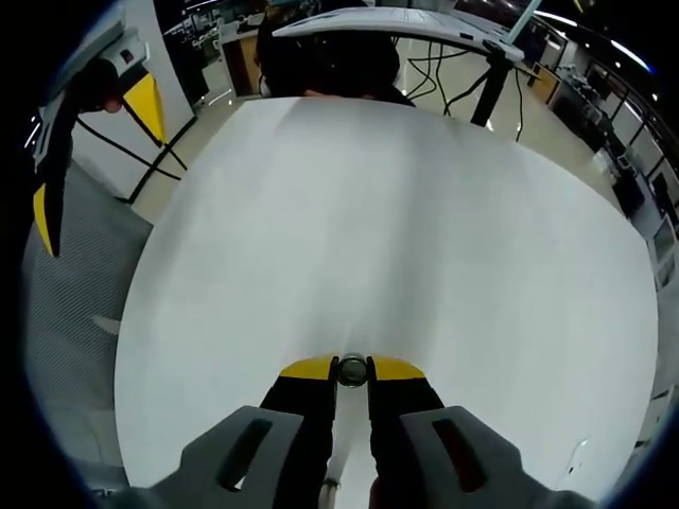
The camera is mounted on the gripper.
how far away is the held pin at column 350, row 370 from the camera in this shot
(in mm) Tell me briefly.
Somewhere near 108 mm.
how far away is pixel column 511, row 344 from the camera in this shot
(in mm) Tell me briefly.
Looks like 145 mm.
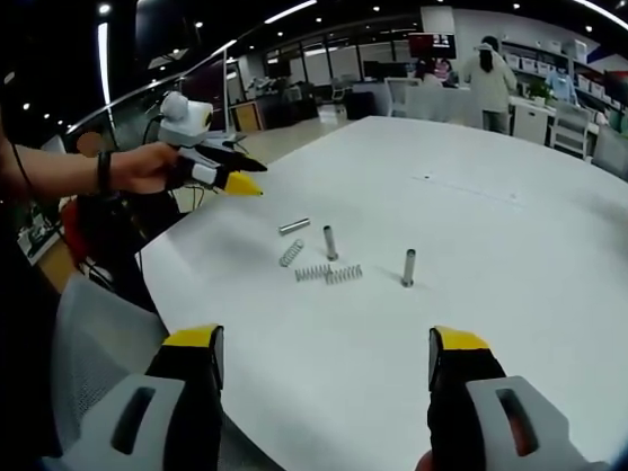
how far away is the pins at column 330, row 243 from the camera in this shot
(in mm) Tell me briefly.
Somewhere near 341 mm.
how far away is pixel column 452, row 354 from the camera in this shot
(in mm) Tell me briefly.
Looks like 66 mm.
